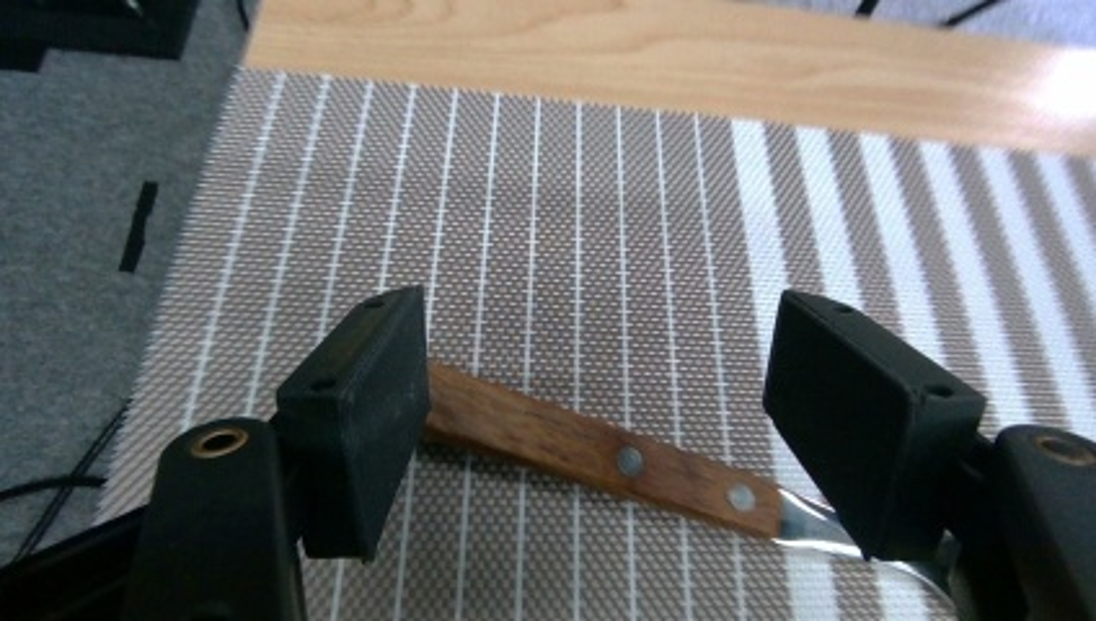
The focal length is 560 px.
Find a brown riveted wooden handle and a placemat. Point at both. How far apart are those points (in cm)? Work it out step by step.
Brown riveted wooden handle: at (484, 420), depth: about 11.7 cm
Placemat: at (603, 231), depth: about 16.1 cm
Offset in the image plane: about 5.4 cm
Depth offset = 16.1 - 11.7 = 4.4 cm
Total distance = sqrt(offset in the image plane^2 + depth offset^2) = sqrt(5.4^2 + 4.4^2) = 7.0 cm
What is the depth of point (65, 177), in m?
0.787
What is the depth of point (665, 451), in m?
0.127
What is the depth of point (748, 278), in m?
0.161
